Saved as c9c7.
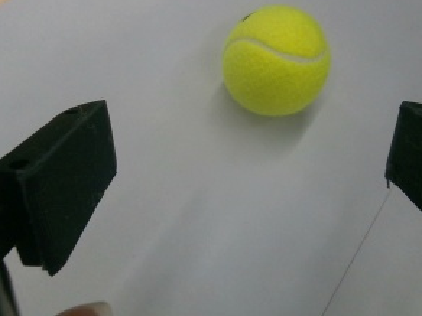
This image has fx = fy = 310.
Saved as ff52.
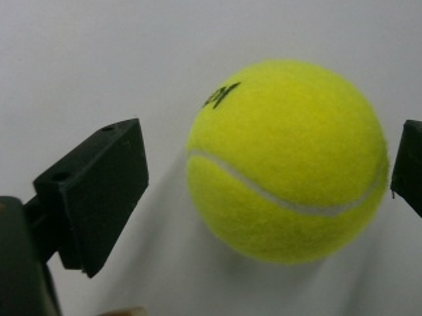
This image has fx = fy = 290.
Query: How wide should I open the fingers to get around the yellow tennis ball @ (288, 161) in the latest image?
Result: 5.7cm
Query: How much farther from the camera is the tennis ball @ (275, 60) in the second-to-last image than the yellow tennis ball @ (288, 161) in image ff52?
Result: 9.9cm
